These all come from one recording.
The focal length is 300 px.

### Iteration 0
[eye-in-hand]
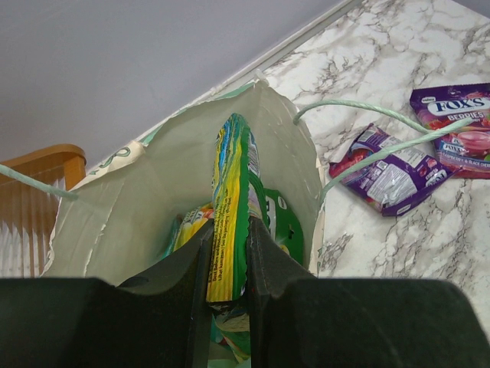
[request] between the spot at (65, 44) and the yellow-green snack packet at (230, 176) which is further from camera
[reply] The spot at (65, 44)

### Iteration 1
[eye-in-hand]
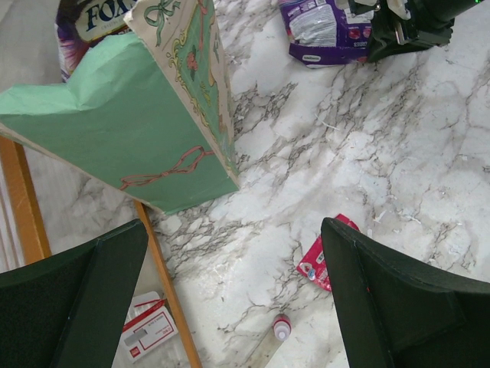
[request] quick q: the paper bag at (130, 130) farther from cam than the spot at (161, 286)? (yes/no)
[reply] No
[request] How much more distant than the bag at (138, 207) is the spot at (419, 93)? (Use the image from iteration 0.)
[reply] 0.220 metres
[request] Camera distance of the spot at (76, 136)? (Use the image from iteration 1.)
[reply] 0.201 metres

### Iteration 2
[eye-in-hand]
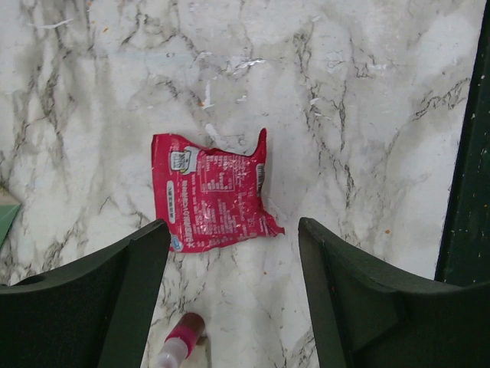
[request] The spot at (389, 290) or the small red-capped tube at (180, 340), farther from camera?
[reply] The small red-capped tube at (180, 340)
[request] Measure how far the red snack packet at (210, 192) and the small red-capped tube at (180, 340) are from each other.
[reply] 0.103 metres
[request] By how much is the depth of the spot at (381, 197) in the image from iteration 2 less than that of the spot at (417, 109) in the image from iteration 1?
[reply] 0.178 metres
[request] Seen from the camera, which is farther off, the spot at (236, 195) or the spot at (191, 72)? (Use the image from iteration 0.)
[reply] The spot at (191, 72)

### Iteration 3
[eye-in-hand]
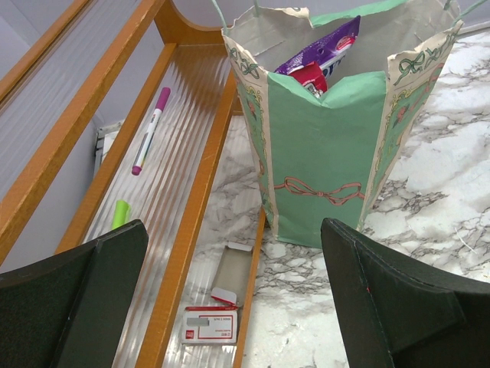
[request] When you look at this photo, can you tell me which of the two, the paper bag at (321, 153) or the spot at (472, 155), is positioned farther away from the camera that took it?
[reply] The spot at (472, 155)
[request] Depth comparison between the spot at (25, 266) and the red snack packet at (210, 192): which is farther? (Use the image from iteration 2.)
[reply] The spot at (25, 266)
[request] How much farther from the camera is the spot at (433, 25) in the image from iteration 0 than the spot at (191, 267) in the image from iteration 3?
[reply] 0.171 metres
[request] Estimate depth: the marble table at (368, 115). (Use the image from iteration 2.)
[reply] 0.205 metres
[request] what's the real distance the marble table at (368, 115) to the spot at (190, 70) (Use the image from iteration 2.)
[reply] 0.130 metres
